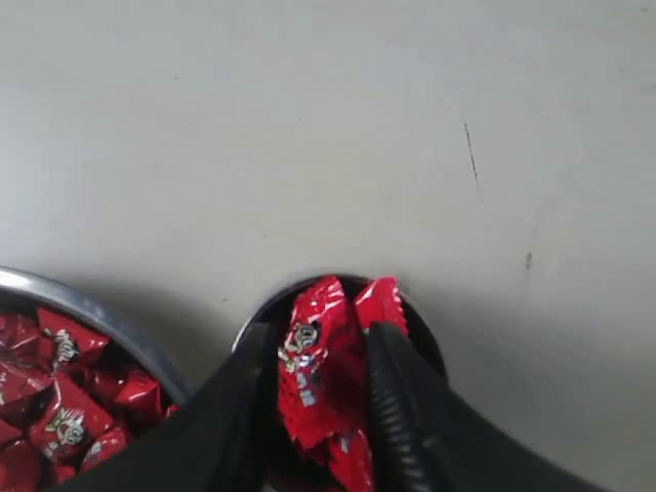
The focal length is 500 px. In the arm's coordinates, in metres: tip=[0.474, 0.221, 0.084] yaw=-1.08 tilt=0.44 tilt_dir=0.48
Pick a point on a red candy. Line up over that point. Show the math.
Red candy: at (74, 420)
Spot straight below the gripper: (322, 342)
Offset right in the picture ≈ -0.093 m
Offset up in the picture ≈ -0.039 m
Picture right, in the arm's axes = (cos(yaw), sin(yaw)) = (cos(-1.08), sin(-1.08)) = (0.471, -0.882)
Picture up, in the arm's axes = (-sin(yaw), cos(yaw)) = (0.882, 0.471)
Move = offset right × picture right + offset up × picture up = -0.093 × (0.471, -0.882) + (-0.039) × (0.882, 0.471) = (-0.078, 0.064) m
New position = tip + move = (0.474, 0.221) + (-0.078, 0.064) = (0.396, 0.285) m
Length of the move = √((-0.078)² + 0.064²) = 0.101 m
Lined up before moving (within 0.02 m)? 0.101 ≥ 0.02, so no
